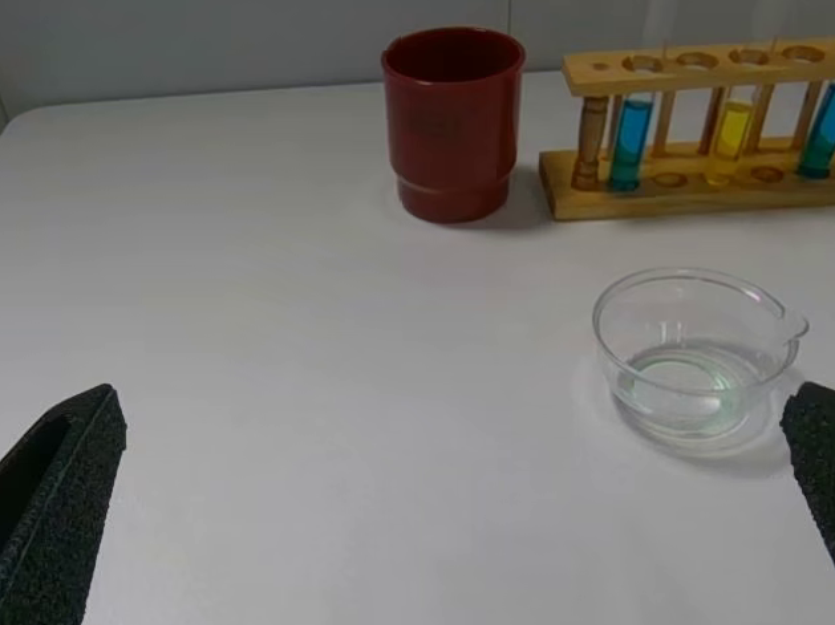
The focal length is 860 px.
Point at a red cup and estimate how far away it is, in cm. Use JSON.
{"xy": [469, 109], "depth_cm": 46.4}
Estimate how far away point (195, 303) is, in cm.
47.9
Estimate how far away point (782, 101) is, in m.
0.593
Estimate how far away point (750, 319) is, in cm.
44.0
